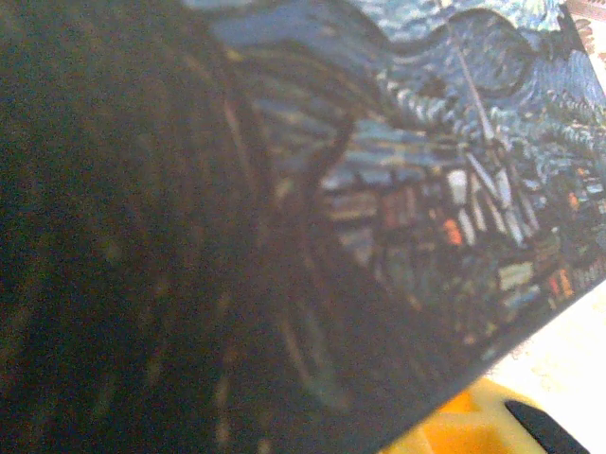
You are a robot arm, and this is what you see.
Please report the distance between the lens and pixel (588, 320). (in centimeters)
53.0 cm.

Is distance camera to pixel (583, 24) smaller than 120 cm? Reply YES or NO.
YES.

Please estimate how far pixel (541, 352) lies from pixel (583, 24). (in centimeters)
48.5 cm.

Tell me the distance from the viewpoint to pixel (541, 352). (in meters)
0.565 m.

